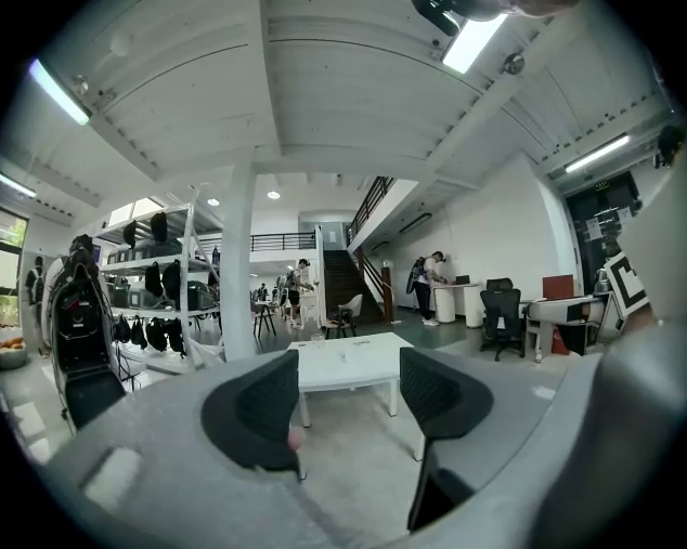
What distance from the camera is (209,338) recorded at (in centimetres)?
271.3

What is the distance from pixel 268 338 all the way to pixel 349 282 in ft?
9.881

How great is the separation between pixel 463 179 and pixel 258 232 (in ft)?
25.147

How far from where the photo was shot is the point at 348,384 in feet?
2.059

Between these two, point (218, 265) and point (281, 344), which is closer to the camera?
point (218, 265)

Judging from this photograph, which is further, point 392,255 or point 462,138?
point 392,255

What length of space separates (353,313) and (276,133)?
209.3 centimetres

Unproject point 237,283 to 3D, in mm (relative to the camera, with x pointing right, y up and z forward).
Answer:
(-971, -85, 1354)

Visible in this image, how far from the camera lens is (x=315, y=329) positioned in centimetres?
340.5

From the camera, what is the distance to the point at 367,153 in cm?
172.9

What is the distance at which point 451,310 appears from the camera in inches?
109.98

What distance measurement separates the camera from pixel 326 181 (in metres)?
7.148

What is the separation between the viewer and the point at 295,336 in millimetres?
2960

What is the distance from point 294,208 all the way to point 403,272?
574.9 centimetres

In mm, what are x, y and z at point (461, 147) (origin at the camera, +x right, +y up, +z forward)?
(1575, 1695, 1541)

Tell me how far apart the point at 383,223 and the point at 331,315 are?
8.502 feet

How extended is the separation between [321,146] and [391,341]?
2.168 m

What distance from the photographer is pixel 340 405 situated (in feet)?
4.373

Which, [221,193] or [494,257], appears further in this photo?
[221,193]

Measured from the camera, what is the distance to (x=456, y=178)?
1.977 metres

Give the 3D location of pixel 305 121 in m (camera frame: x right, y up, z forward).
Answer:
(-0.407, 1.580, 1.282)

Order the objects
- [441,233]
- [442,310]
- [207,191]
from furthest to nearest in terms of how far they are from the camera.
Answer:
[207,191]
[441,233]
[442,310]

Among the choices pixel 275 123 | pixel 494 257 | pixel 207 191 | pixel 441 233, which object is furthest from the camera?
pixel 207 191
